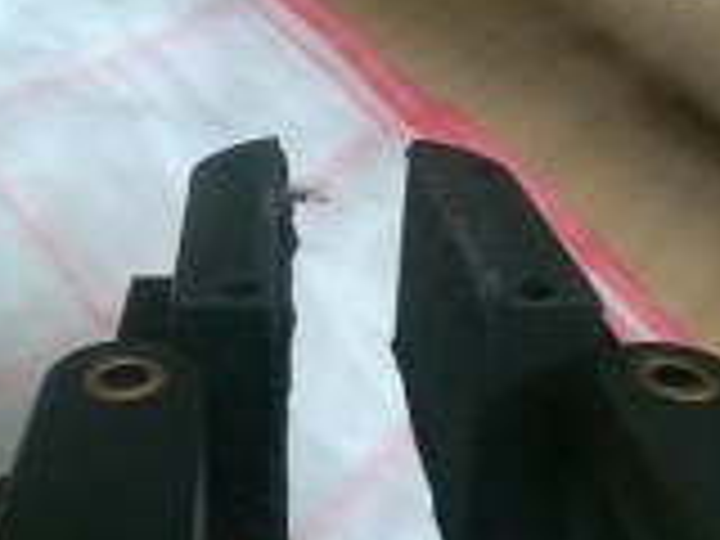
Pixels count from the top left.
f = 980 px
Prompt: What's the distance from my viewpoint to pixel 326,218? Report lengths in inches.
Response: 7.9 inches

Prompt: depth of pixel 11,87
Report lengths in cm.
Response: 18.5 centimetres

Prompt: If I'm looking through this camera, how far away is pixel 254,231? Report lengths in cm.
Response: 8.9 centimetres

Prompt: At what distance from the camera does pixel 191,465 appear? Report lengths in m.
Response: 0.064 metres

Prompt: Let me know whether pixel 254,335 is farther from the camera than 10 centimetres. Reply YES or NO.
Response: NO

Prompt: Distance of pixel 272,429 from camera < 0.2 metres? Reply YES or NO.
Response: YES

